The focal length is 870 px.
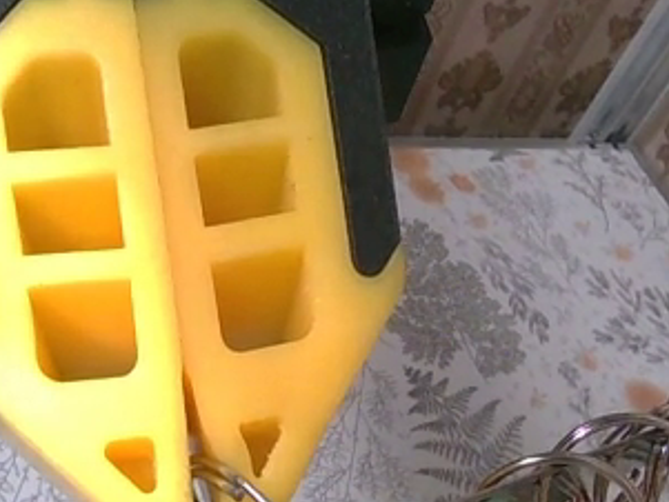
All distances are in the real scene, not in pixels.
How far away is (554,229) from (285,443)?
2.268ft

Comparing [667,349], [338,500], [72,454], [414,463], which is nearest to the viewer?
[72,454]

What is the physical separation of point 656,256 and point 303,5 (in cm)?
73.4

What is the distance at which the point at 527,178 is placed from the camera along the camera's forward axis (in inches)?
31.29

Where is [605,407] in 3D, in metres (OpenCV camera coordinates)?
(0.193, 0.113, 0.632)

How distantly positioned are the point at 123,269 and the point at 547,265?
663 mm

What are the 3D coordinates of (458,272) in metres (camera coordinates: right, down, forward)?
(0.095, 0.017, 0.682)

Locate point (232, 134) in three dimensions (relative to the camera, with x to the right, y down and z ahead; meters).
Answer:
(-0.011, -0.012, 0.093)

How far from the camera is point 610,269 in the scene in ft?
2.433

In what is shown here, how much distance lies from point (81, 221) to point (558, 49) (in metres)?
0.820

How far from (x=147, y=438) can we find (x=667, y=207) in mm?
814

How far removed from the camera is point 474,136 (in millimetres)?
909

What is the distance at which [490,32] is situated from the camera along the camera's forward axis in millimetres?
807

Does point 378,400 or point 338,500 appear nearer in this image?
point 338,500

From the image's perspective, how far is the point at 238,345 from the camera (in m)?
0.105

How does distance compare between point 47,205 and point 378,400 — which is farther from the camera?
point 378,400

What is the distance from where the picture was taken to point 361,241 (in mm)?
94

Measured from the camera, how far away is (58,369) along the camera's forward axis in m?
0.097

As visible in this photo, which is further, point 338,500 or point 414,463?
point 414,463

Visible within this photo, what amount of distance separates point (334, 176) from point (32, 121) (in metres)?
0.034

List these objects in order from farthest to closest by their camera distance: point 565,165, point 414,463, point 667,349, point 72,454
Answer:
point 565,165 → point 667,349 → point 414,463 → point 72,454

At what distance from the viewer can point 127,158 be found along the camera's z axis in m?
0.089

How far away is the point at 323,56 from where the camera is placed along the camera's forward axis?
97 mm
